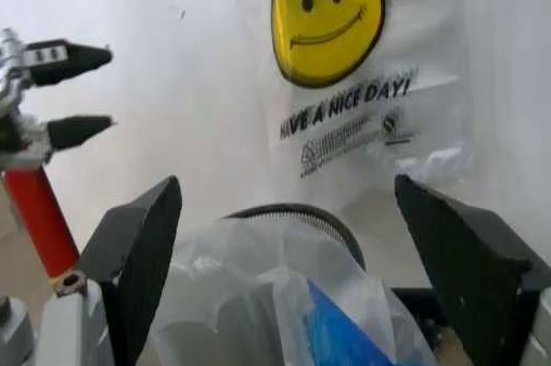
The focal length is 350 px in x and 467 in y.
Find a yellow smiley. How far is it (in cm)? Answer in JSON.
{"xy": [328, 0], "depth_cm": 41.7}
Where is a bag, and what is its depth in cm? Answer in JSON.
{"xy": [353, 12], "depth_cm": 42.7}
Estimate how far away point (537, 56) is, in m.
0.383
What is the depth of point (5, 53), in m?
0.259
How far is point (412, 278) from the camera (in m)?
0.540
